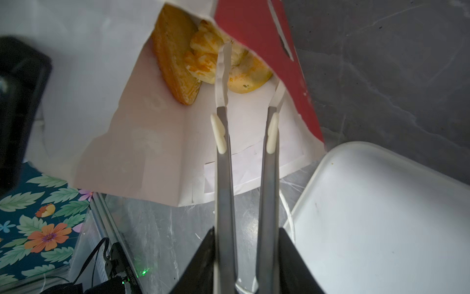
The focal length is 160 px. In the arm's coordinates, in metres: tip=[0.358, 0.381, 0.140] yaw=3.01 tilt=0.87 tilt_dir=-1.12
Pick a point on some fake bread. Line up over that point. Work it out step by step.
Fake bread: pixel (175, 58)
Spot straight below the gripper: (244, 236)
Offset right in the picture ≈ -0.153 m
Offset up in the picture ≈ 0.203 m
Picture right, in the arm's axes = (cos(yaw), sin(yaw)) = (cos(3.01), sin(3.01)) = (-0.991, 0.131)
Picture up, in the arm's axes = (-sin(yaw), cos(yaw)) = (-0.131, -0.991)
Move = offset right · picture right + offset up · picture up = -0.153 · (-0.991, 0.131) + 0.203 · (-0.131, -0.991) = (0.125, -0.221) m
Target = tip + move = (0.358, 0.381) + (0.125, -0.221) = (0.483, 0.160) m
Length of the move = √(0.125² + (-0.221)²) = 0.254 m
Lined up to begin with (within 0.02 m)? 0.254 ≥ 0.02, so no
